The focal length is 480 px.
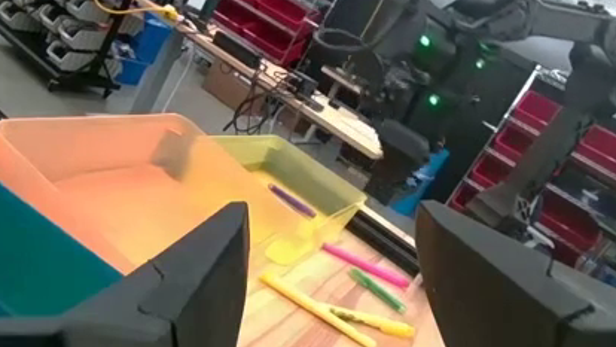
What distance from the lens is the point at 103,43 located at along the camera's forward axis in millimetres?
2972

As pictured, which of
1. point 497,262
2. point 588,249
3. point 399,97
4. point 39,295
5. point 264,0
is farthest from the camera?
point 264,0

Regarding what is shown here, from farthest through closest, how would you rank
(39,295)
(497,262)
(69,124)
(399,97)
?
(399,97) → (69,124) → (39,295) → (497,262)

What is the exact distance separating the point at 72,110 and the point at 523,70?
3837mm

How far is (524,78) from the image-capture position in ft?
14.665

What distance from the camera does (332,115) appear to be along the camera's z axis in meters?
2.271

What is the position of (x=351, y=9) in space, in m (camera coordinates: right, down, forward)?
(0.471, -1.773, 5.132)

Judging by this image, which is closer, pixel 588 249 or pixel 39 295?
pixel 39 295

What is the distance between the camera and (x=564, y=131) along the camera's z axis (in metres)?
0.688

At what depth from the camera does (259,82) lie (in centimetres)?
221.3

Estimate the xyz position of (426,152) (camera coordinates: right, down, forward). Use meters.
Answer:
(0.127, -0.023, 0.522)

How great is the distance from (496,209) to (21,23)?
125.58 inches

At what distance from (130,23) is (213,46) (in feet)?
3.530

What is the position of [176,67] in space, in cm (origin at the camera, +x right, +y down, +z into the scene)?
(-84.0, -67.2, 300.4)

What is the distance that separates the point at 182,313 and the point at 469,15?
21.81 inches

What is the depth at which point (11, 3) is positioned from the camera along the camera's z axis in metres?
2.908

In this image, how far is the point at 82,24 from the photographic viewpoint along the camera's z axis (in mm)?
2839

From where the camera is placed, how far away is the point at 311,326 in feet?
1.590

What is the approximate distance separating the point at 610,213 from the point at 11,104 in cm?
420.2

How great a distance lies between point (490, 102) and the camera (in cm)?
452.4

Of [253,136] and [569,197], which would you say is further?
[569,197]

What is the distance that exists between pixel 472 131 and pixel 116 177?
4.426 metres

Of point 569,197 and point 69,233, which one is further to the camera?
point 569,197
